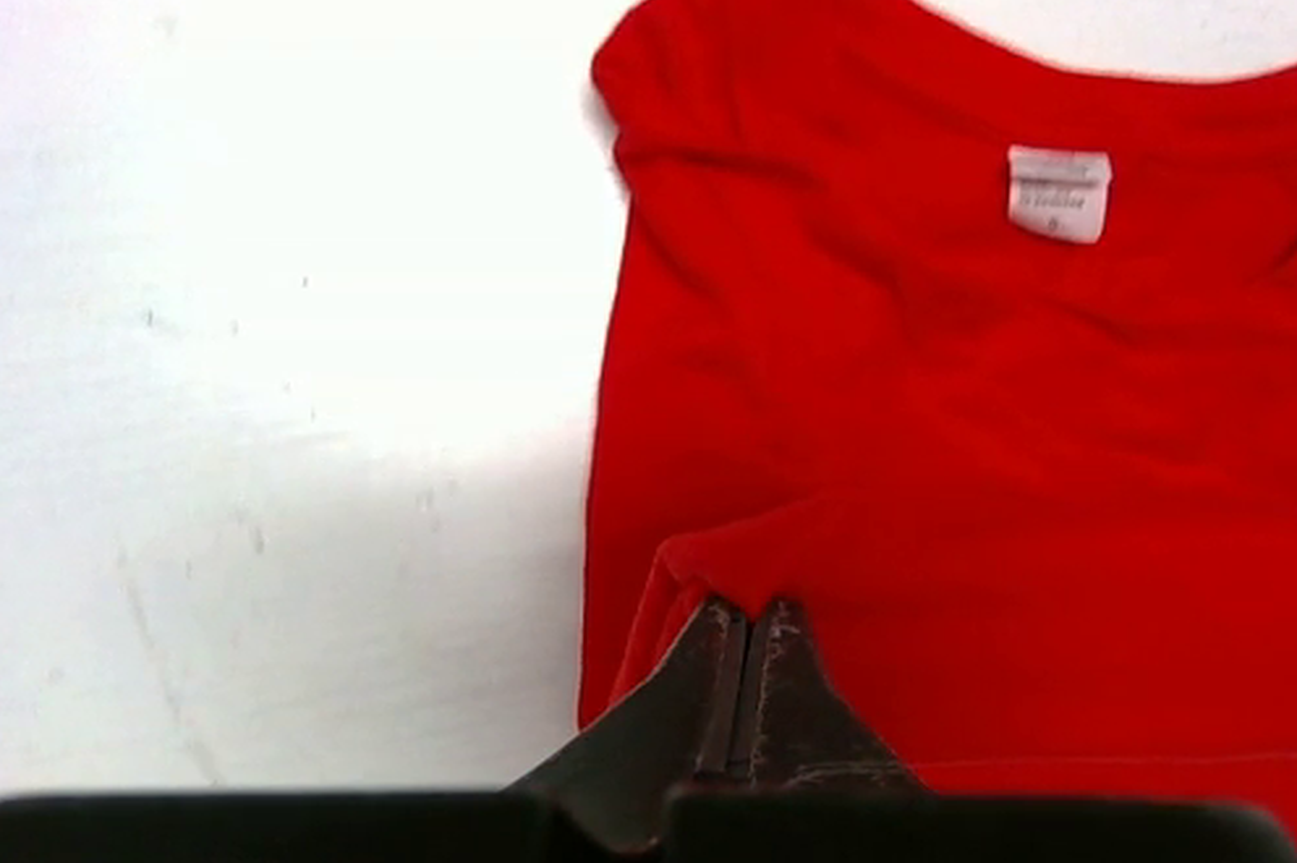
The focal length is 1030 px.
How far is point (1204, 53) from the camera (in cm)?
28.9
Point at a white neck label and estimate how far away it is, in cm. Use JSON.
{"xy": [1057, 192], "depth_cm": 28.1}
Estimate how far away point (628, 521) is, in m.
0.27
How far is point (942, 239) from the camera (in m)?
0.28
